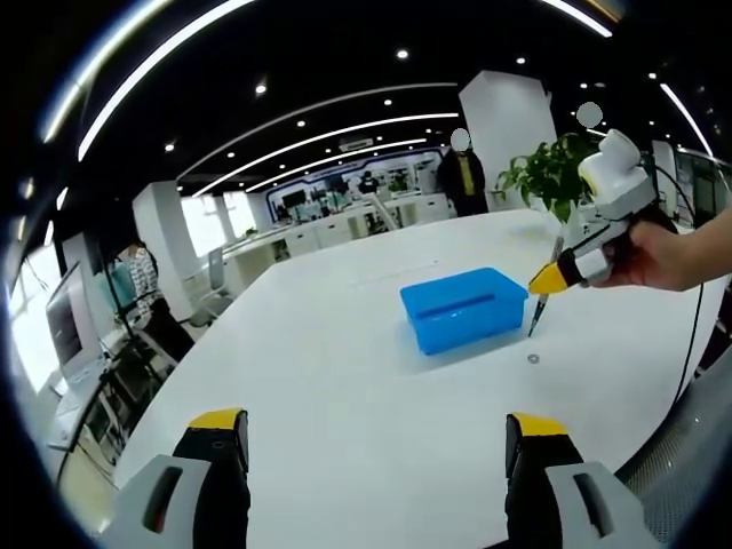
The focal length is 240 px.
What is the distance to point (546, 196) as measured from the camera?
54.4 centimetres

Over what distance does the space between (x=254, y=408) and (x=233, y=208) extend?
589.6cm

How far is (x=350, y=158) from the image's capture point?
15.354 ft

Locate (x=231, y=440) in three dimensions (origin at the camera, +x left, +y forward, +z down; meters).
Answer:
(0.056, 0.066, 0.054)

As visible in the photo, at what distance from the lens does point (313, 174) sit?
4.80 meters

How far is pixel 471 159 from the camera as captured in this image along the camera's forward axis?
6.901 ft

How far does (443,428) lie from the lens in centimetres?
20.7

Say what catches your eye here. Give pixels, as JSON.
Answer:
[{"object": "blue open container", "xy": [463, 307]}]

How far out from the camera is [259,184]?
475.7 centimetres

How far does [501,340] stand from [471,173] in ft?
8.02

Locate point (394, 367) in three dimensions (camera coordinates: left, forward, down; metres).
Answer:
(-0.018, 0.308, 0.092)

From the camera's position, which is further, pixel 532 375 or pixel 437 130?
pixel 437 130

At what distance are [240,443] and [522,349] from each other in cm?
31.1

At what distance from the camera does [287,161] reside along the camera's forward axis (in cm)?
451.4

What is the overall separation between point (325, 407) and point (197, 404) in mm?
256

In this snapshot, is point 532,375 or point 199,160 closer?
point 532,375

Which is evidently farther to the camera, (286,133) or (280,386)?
(286,133)

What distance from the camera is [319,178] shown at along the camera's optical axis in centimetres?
484.8
